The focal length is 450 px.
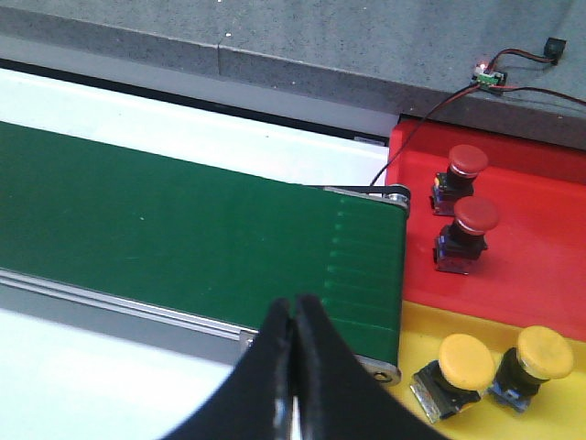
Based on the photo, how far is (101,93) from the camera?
0.599 m

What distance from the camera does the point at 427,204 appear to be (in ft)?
1.650

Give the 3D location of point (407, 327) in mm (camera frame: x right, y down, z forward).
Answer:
(104, 104, 399)

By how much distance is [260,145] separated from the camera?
0.552m

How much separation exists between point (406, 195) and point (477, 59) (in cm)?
23.1

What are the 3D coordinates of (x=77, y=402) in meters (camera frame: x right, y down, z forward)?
(-0.161, 0.146, 0.345)

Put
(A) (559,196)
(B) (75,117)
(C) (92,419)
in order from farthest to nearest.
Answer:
(B) (75,117) > (A) (559,196) > (C) (92,419)

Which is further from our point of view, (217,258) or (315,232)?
(315,232)

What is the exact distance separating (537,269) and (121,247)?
1.289ft

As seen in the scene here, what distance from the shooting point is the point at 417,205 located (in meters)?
0.501

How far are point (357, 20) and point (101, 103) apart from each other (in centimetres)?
34.5

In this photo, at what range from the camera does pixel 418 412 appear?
0.358m

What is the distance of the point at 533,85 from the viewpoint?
504mm

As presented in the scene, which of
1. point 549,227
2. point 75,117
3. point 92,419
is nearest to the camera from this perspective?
point 92,419

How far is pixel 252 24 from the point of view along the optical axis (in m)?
0.551

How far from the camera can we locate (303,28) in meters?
0.553

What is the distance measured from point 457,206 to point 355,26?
28.9 centimetres

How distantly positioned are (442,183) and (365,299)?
19.0 cm

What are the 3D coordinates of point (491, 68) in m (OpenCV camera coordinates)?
(0.219, -0.154, 0.495)

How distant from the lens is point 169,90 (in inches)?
23.25

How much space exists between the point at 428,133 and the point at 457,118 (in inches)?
1.55

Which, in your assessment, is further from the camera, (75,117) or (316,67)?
(75,117)
